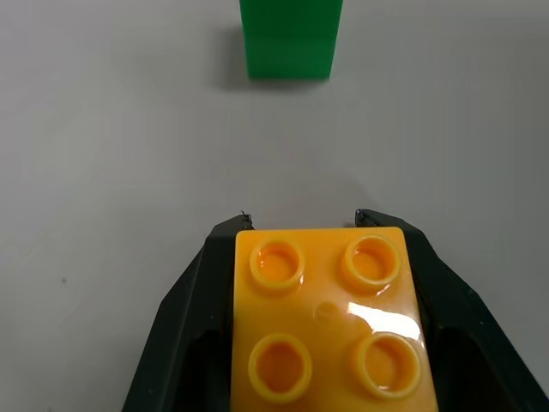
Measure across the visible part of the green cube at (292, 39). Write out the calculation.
Physical size: about 2.8 cm
Endpoints: (244, 39), (335, 39)
Apparent size = 335 - 244 = 91 px
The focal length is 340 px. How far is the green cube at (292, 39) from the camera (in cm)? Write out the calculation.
Distance from the camera = focal length * physical size / apparent size = 340 * 2.8 / 91 = 10.5 cm
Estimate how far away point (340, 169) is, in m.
0.105
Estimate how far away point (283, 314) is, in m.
0.061
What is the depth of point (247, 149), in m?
0.109
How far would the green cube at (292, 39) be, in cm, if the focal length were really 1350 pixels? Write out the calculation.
Distance from the camera = focal length * physical size / apparent size = 1350 * 2.8 / 91 = 41.5 cm
